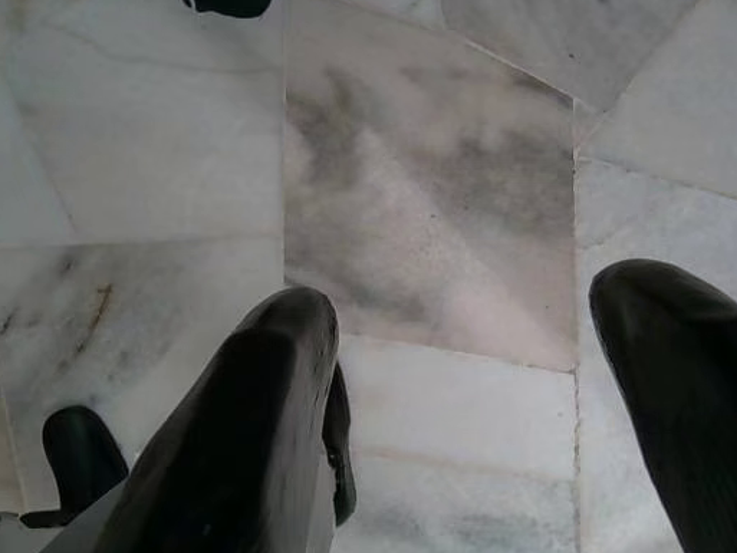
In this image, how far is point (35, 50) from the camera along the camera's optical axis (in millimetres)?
665

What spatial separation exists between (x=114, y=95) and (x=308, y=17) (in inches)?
9.36

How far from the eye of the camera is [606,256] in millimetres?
635

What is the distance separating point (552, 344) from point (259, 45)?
0.47 meters

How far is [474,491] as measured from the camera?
0.63m

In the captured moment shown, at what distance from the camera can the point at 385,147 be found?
646 mm

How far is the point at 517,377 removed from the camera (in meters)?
0.63

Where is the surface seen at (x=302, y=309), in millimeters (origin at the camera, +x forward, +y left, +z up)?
(92, 10, -5)

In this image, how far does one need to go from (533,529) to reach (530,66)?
0.51 m

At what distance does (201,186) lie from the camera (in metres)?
0.65

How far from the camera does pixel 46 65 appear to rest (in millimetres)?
664

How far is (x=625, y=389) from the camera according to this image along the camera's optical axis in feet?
0.30

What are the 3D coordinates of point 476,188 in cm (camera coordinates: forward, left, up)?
(64.1, -12.0, 9.7)

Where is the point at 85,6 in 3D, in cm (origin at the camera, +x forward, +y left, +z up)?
(66.3, 32.4, 31.0)

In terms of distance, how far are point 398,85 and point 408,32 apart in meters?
0.06

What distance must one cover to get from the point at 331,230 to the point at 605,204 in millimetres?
305

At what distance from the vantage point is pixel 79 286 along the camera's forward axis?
2.151ft

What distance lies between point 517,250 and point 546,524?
302 mm
